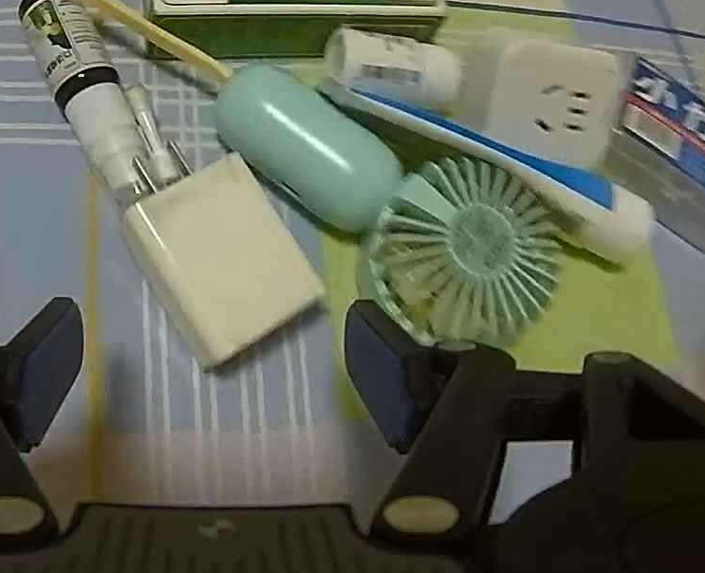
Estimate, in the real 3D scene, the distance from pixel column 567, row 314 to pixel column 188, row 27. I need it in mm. Best guess: 176 mm.
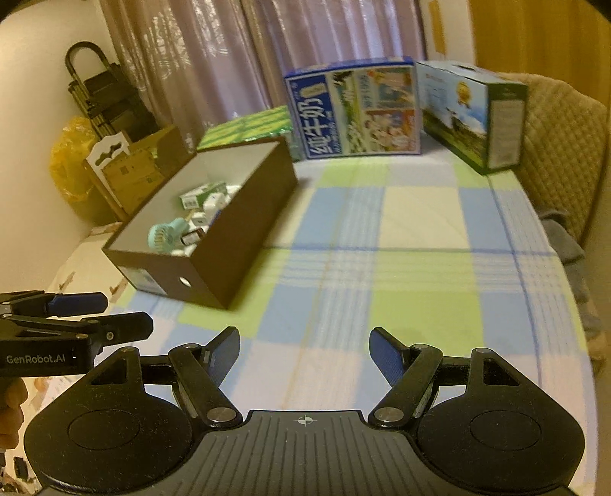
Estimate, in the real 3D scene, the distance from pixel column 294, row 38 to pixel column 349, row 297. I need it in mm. Best guess: 1455 mm.
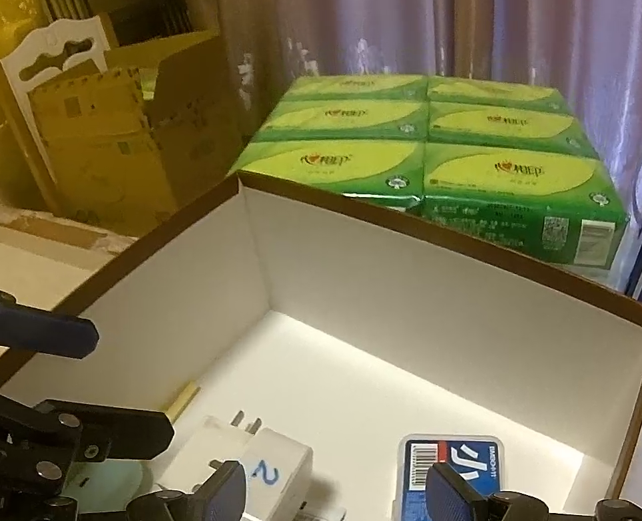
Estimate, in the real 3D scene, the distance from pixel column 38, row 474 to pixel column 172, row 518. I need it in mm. Best guess: 43 mm.
